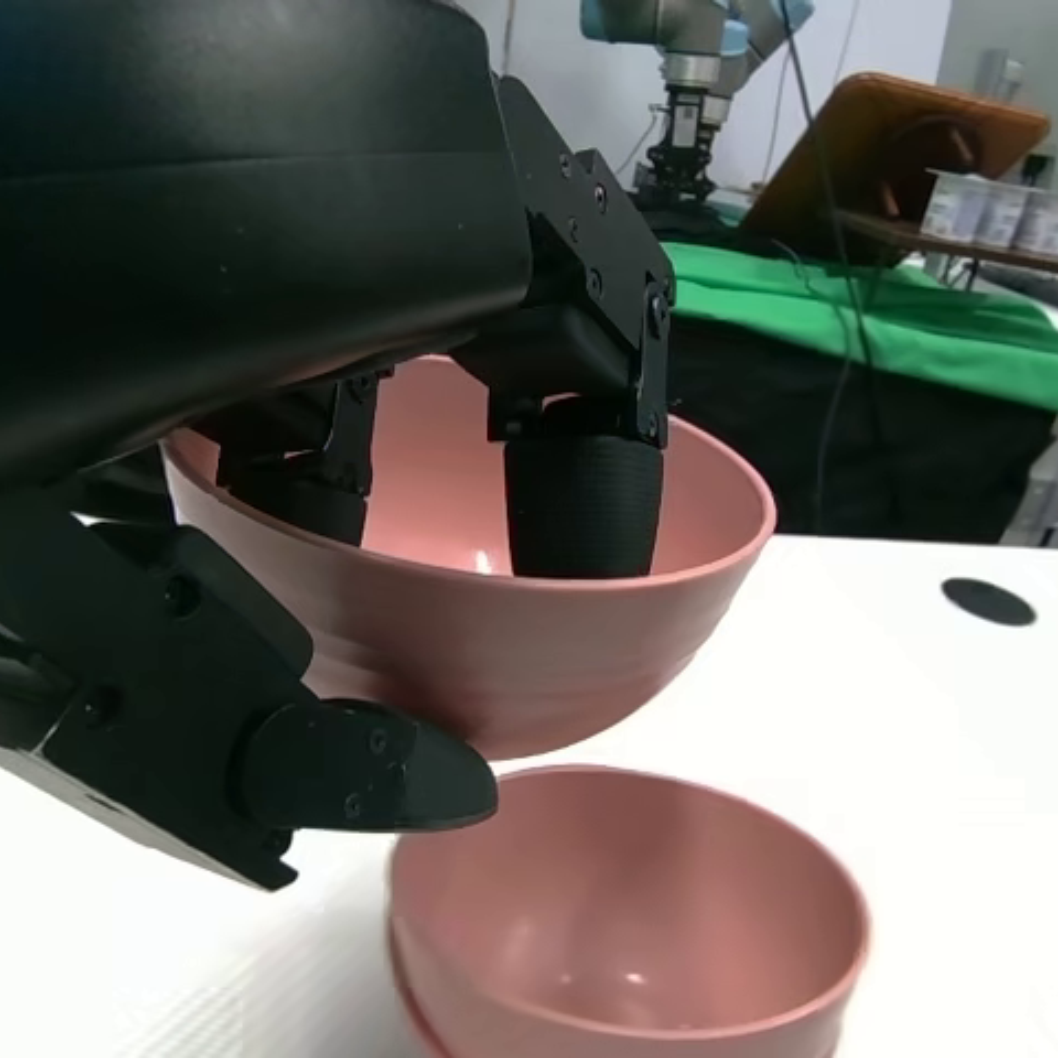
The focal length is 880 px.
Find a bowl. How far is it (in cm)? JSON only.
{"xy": [631, 915], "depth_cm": 26.5}
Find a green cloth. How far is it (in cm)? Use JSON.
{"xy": [984, 342], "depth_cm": 89.3}
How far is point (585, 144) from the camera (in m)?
1.955
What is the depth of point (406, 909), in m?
0.205
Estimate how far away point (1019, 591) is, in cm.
57.8
